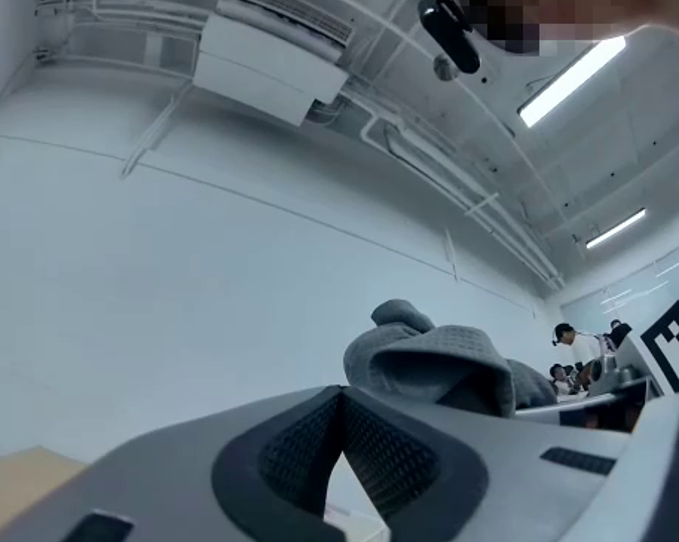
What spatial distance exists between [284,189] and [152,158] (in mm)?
875

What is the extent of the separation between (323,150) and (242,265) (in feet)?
4.73

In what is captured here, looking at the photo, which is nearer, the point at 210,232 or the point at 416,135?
the point at 210,232

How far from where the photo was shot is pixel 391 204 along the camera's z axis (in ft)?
6.91

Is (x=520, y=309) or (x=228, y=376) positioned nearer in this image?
(x=228, y=376)

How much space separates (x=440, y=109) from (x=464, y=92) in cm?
32.8

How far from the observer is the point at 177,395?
70.5 centimetres

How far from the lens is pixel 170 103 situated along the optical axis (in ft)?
3.87

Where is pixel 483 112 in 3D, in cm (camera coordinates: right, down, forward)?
(166.5, -187.0, 203.8)

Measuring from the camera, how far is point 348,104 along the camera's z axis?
153.1cm

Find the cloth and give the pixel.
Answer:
(449, 361)

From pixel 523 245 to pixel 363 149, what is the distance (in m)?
2.64

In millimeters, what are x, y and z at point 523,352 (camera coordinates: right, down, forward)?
(2415, 1063, 2345)

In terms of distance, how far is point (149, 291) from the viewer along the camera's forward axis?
812 mm

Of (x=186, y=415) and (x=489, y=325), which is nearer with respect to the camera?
(x=186, y=415)

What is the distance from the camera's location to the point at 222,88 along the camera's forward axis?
1.27m

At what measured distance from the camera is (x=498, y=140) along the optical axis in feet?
7.95

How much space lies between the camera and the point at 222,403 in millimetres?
778
